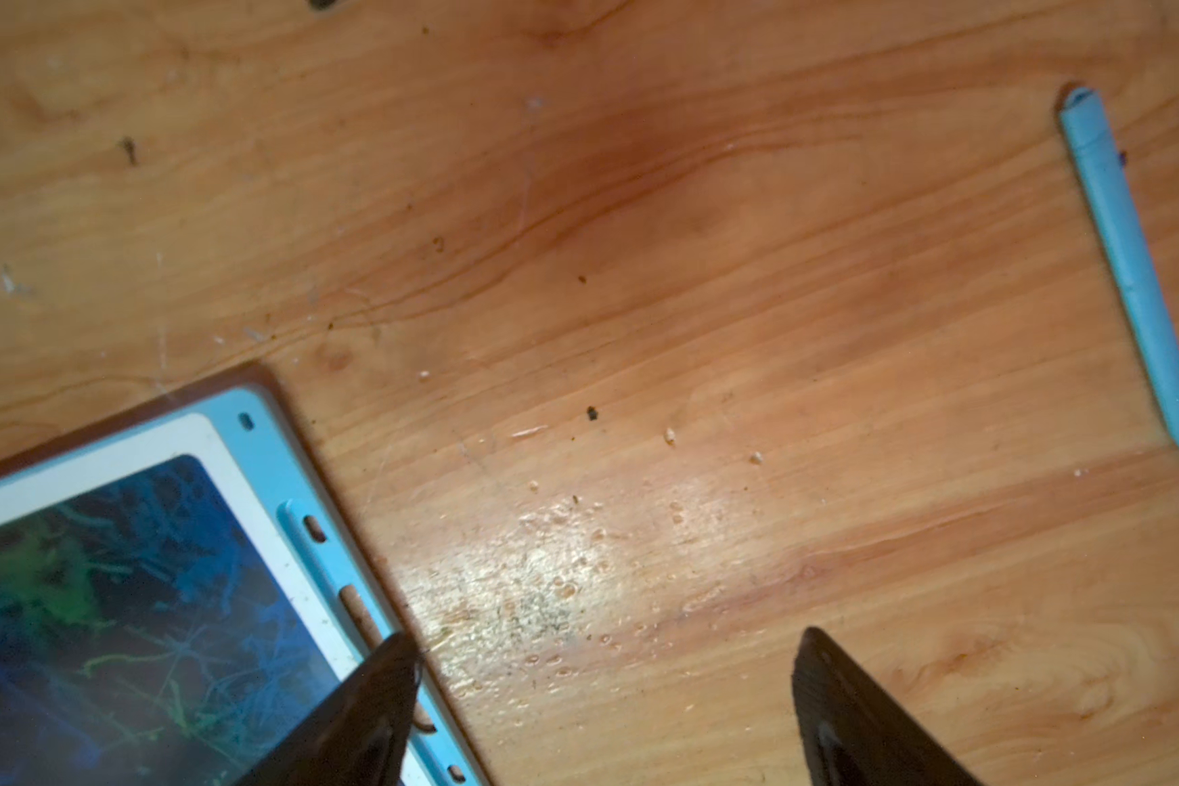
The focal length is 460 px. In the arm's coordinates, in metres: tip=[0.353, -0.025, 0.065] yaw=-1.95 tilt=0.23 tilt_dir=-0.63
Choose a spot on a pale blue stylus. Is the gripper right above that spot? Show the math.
Pale blue stylus: pixel (1083, 120)
Spot straight below the gripper: (602, 531)
Offset right in the image: about 0.125 m
Offset up in the image: about 0.110 m
Image right, in the arm's axes = (cos(yaw), sin(yaw)) = (cos(-1.95), sin(-1.95)) = (-0.370, -0.929)
Image up, in the arm's axes = (-sin(yaw), cos(yaw)) = (0.929, -0.370)
Move = offset right * image right + offset up * image up = 0.125 * (-0.370, -0.929) + 0.110 * (0.929, -0.370) = (0.056, -0.157) m
Target = tip + move = (0.353, -0.025) + (0.056, -0.157) = (0.409, -0.182) m
Distance to move = sqrt(0.056^2 + (-0.157)^2) = 0.167 m
Lined up (within 0.02 m)? 0.167 >= 0.02, so no
